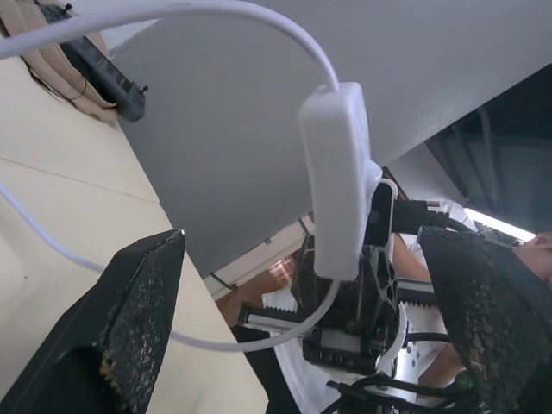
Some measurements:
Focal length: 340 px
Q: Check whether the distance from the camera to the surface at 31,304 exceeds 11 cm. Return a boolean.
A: true
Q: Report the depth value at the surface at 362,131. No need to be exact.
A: The camera is 8 cm from the surface at 362,131.
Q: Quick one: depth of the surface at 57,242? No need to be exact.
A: Roughly 29 cm.
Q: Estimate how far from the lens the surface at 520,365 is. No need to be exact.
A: Its depth is about 6 cm.
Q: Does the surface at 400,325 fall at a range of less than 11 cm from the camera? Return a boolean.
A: false
